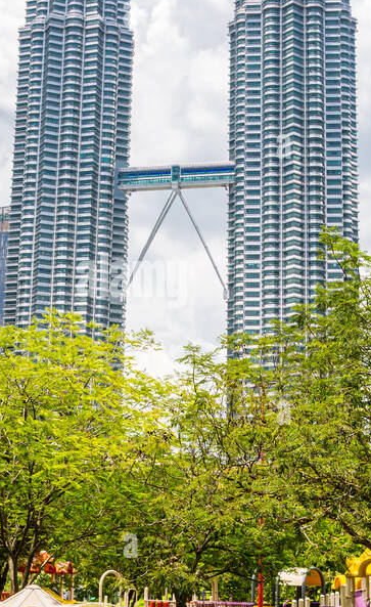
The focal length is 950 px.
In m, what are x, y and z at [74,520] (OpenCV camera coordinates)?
(-3.47, 6.76, 29.15)

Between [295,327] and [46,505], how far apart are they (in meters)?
9.03

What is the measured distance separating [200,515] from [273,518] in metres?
2.29

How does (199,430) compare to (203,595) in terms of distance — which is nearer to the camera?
(199,430)

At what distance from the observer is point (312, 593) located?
4259 centimetres

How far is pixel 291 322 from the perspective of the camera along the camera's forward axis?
24.6m

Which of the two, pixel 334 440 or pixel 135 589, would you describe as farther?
pixel 135 589

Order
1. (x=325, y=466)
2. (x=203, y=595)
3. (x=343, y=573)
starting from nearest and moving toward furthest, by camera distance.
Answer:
1. (x=325, y=466)
2. (x=343, y=573)
3. (x=203, y=595)

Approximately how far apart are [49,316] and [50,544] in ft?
25.1

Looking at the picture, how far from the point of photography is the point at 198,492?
24.8 meters

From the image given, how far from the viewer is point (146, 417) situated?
29.3 metres

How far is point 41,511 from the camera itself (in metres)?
26.5

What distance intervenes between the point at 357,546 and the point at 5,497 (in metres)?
9.80

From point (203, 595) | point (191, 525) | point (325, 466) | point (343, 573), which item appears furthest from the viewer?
point (203, 595)

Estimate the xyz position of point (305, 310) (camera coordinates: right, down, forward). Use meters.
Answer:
(2.88, 0.19, 23.13)

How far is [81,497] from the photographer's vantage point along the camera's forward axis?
90.4 ft

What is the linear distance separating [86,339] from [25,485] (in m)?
5.41

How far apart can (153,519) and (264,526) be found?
5.67m

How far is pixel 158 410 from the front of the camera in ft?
98.2

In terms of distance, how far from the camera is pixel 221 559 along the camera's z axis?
3202 centimetres

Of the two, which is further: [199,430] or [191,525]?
[199,430]

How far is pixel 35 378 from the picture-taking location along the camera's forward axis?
87.9ft

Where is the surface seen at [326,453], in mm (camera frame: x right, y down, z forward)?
(3049, 3268, 20642)
